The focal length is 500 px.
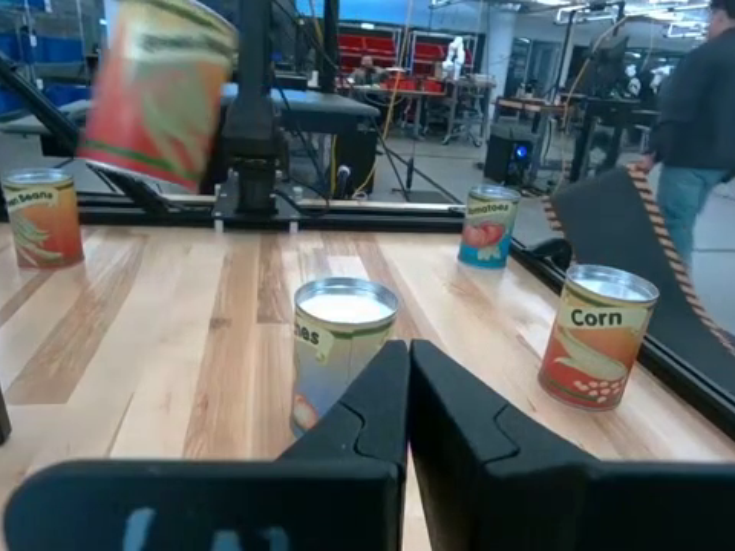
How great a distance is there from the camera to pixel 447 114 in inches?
182.63

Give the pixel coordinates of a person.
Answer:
[706, 106]

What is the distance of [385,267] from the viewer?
25.57 inches

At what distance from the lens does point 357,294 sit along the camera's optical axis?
334 millimetres

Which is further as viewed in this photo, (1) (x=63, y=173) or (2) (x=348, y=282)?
(1) (x=63, y=173)

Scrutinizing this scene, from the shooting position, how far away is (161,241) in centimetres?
65.8

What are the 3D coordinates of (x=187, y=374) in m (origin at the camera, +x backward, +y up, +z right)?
(-0.394, -0.079, -0.144)

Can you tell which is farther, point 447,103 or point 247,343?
point 447,103

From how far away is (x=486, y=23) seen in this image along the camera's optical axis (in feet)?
14.51

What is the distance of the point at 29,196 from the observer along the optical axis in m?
0.51

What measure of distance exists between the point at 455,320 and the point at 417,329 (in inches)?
1.97

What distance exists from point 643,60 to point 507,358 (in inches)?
176.45

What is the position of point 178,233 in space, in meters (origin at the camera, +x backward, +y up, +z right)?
(-0.695, 0.059, -0.266)

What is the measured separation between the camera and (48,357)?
39.6 cm

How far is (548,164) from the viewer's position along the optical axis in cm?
447.6

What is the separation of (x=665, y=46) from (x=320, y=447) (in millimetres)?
4883

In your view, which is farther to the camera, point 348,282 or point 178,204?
point 178,204

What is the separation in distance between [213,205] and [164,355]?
1.350 feet
